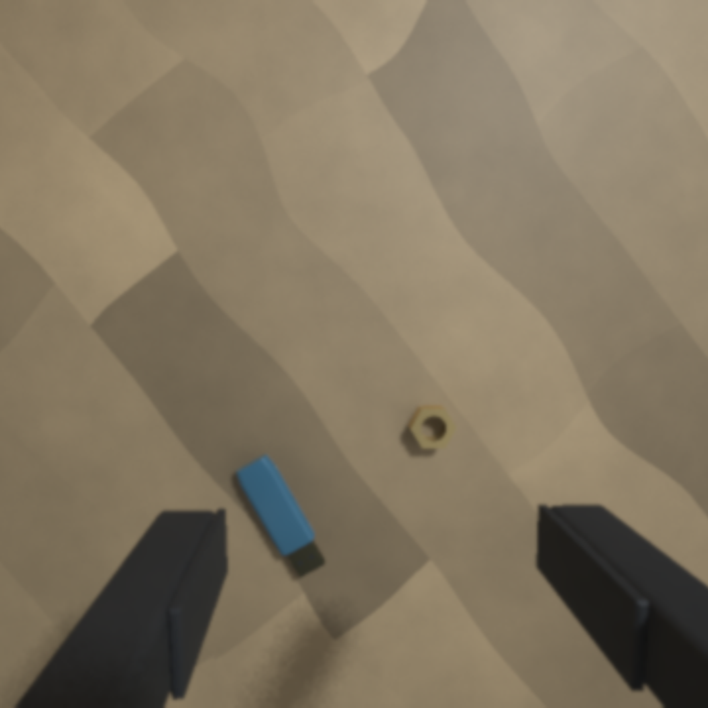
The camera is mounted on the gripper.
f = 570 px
Q: Camera view: the plug left or right of the gripper?
A: Left, as far as I can tell.
Q: How much should the hand move in the plane at right angles to the fingers to point right at the surface at 622,134?
A: The offset is 10.7 cm right and 11.6 cm up.
Q: For the nut, what's the left/right correction for the gripper?
A: Best guess: 3.5 cm right.
Q: To point the jaws dead-on at the surface at 506,109, how much should they move horizontally and vertically in the gripper frame?
A: Shift it 6.0 cm right and 12.6 cm up.
